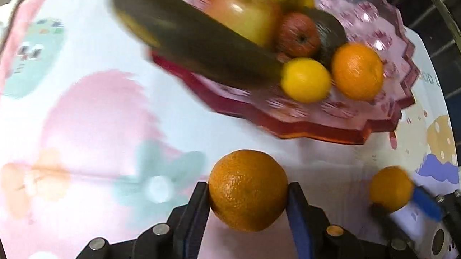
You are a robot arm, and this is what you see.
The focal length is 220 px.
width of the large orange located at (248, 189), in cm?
about 4.0 centimetres
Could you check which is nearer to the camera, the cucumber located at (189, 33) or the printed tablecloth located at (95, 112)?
the cucumber
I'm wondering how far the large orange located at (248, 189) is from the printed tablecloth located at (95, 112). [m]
about 0.152 metres
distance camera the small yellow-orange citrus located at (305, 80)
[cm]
about 14.3 centimetres
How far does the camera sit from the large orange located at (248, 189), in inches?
about 4.1 inches
